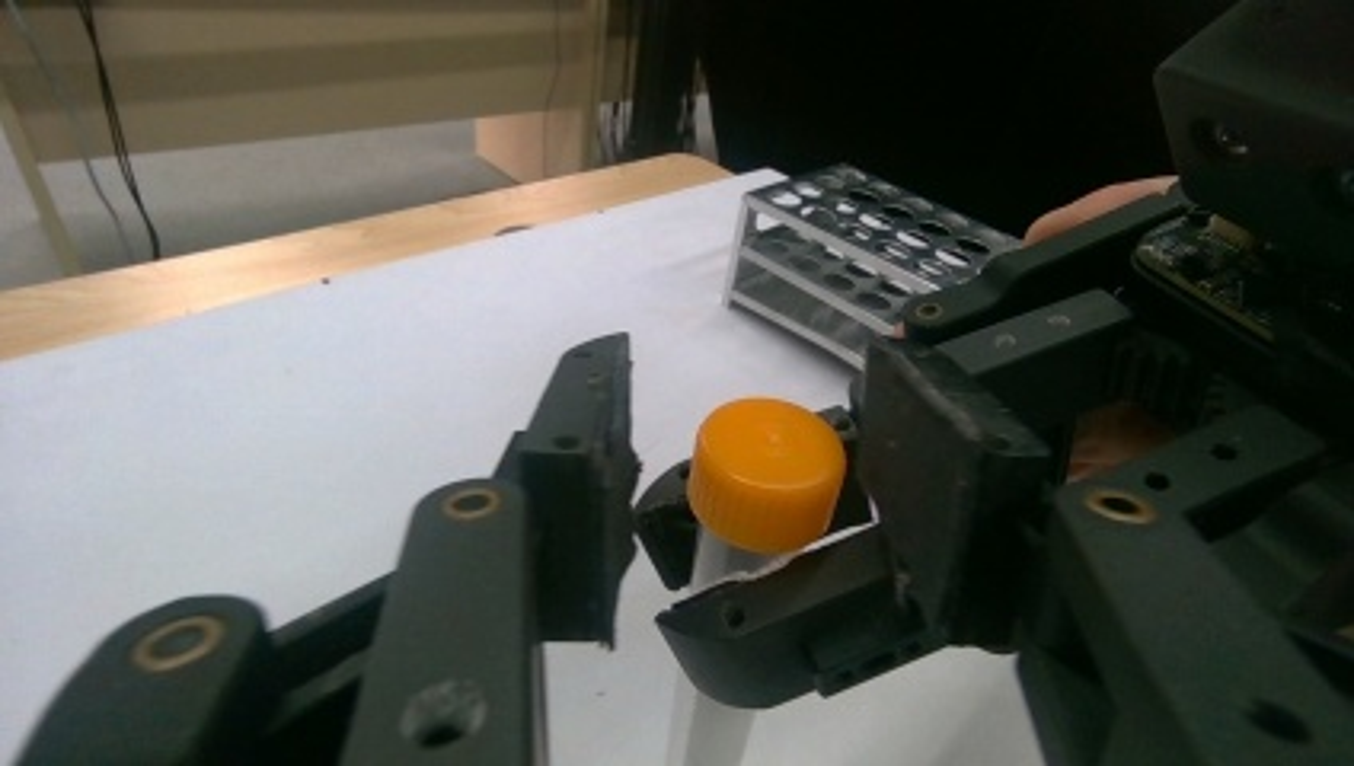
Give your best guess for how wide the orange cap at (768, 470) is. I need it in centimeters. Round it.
2cm.

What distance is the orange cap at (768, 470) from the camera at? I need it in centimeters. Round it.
9cm.

